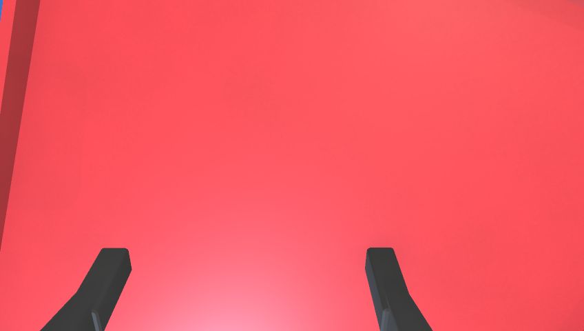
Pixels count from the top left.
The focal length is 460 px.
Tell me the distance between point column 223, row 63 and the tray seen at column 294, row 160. I get 0.034 m.
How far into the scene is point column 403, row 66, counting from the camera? 0.122 m or so.
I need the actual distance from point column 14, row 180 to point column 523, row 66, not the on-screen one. Around 0.160 m, point to point.
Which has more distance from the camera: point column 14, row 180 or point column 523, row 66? Looks like point column 14, row 180.
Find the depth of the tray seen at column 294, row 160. Depth: 0.136 m.
